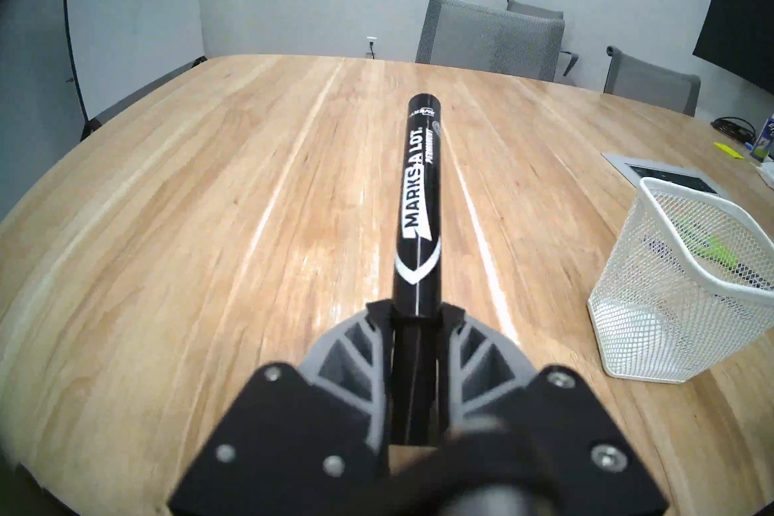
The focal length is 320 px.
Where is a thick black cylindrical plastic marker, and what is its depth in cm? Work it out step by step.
Position in the image: (418, 228)
Opposite edges: (394, 268), (440, 269)
Size in the image = √((440 − 394)² + (269 − 268)²) = 46 px
Physical size ≈ 1.8 cm
Distance from the camera = focal length × physical size ÷ size in the image = 320 × 1.8 ÷ 46 = 12.5 cm
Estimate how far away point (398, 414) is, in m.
0.098
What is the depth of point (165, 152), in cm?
34.4
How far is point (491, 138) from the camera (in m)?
0.496
